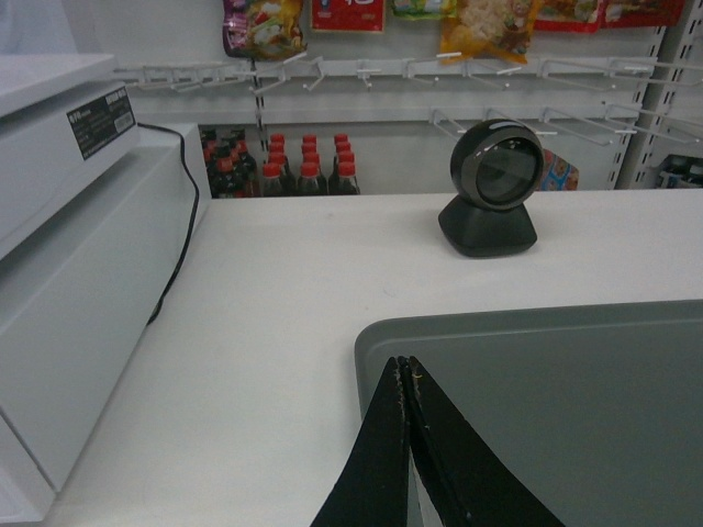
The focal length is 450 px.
spatial distance the surface at (46, 110) to the surface at (393, 288): 29.8 cm
camera depth of the surface at (640, 334): 36.3 cm
line length the surface at (683, 292) to the surface at (640, 334): 10.4 cm
the surface at (683, 292) distance from lens: 42.2 cm
nearer the camera, the surface at (46, 110) or the surface at (308, 169): the surface at (46, 110)
the surface at (393, 288) camera depth: 42.8 cm
the surface at (465, 363) distance from viewpoint: 33.6 cm
